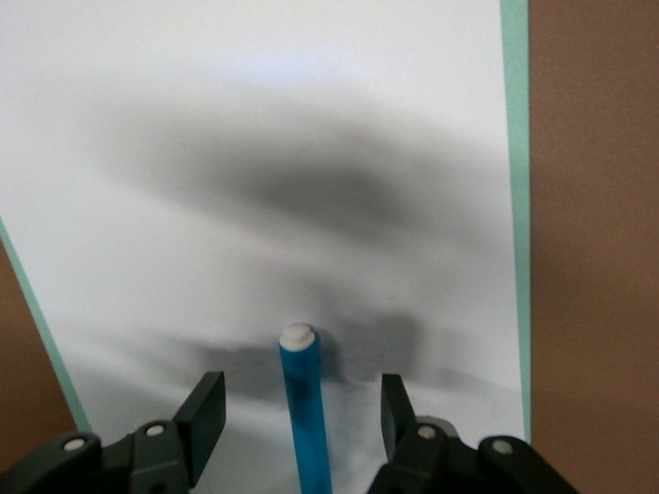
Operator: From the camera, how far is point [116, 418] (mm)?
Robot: 196 mm
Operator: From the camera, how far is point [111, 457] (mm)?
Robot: 109 mm
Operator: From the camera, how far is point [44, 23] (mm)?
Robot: 146 mm
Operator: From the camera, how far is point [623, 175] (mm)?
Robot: 155 mm
